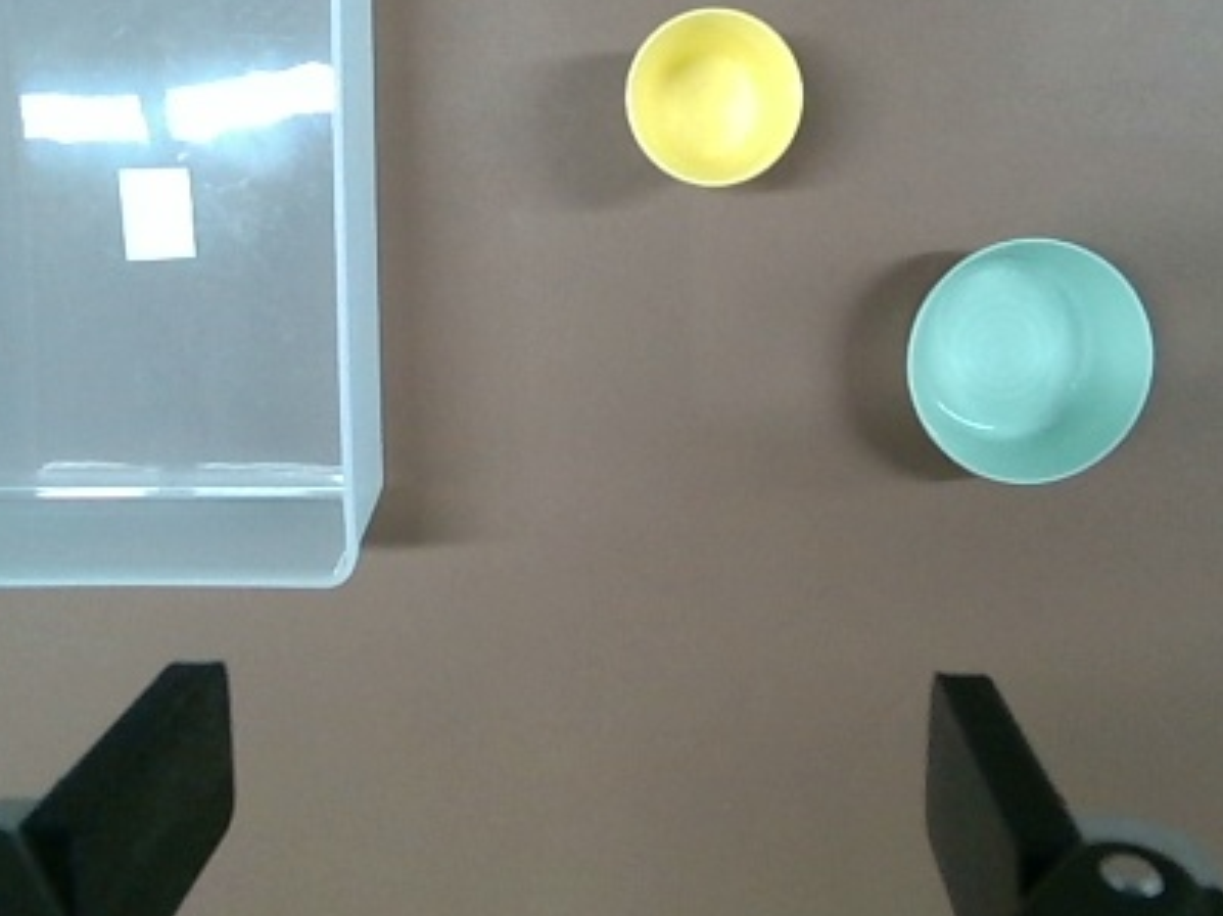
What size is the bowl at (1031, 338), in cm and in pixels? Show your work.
True size ≈ 12.0 cm
Edge pixels: (1029, 240), (1029, 482)
Apparent size = 482 − 240 = 242 px
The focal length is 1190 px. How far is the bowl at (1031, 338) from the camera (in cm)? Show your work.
Distance from the camera = focal length × true size ÷ apparent size = 1190 × 12.0 ÷ 242 = 59.0 cm
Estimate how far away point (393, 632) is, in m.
0.623
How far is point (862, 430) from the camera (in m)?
0.618
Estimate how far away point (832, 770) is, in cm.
63.7
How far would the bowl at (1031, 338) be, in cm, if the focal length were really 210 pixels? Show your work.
Distance from the camera = focal length × true size ÷ apparent size = 210 × 12.0 ÷ 242 = 10.4 cm
